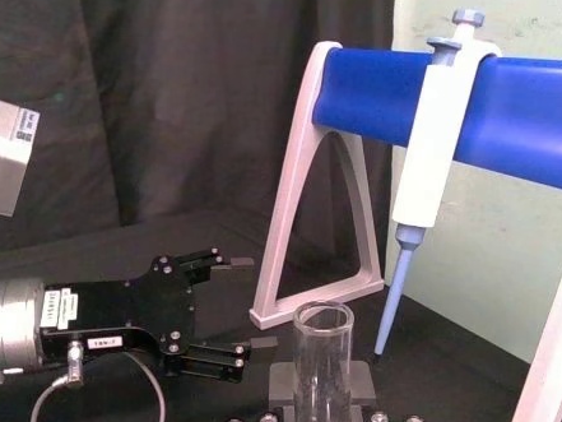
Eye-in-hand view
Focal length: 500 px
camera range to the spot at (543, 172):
0.284 m
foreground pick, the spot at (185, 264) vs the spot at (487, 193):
the spot at (185, 264)
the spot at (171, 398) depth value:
0.410 m
